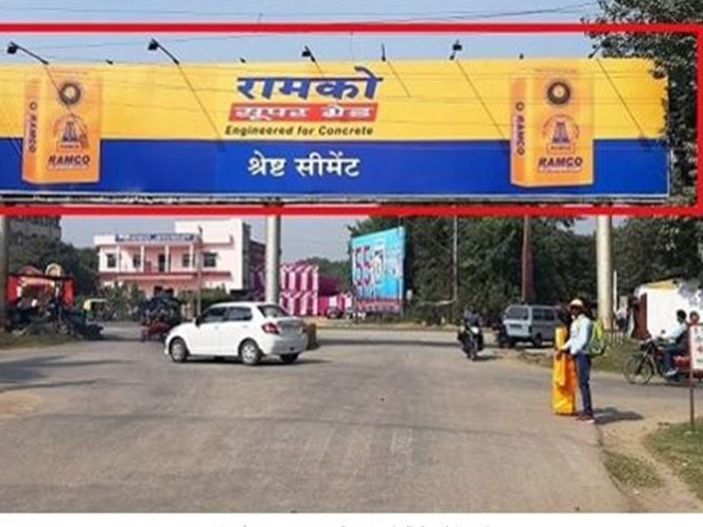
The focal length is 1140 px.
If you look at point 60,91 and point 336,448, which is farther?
point 60,91

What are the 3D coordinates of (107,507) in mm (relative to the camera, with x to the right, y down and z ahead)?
(-1798, 1798, 8441)

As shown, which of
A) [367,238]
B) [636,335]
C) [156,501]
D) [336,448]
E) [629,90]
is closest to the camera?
[156,501]

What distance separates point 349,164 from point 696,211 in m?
9.49

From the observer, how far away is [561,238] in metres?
79.1

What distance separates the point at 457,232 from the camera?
74726mm

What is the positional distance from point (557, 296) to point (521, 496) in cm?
6719

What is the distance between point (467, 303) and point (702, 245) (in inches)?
1559

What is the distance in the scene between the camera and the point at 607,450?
1260cm

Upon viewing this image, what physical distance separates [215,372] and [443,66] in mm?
11923

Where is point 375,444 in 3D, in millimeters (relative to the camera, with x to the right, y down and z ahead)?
(252, 1876, 11843)

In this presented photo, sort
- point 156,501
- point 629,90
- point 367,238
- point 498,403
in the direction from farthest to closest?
1. point 367,238
2. point 629,90
3. point 498,403
4. point 156,501

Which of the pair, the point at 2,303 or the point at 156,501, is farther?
the point at 2,303

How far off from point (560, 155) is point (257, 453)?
67.2ft

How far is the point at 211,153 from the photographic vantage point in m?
29.7

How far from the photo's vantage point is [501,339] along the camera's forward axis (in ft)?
124

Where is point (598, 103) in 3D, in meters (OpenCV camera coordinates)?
(6.41, -4.15, 29.64)

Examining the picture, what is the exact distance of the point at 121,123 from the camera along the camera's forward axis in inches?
1180

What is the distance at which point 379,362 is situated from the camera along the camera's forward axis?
1073 inches

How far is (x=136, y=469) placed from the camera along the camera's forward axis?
10.1 meters

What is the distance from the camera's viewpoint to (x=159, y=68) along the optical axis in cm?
3012

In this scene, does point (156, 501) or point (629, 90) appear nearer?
point (156, 501)

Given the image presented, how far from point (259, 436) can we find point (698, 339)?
5.67 m
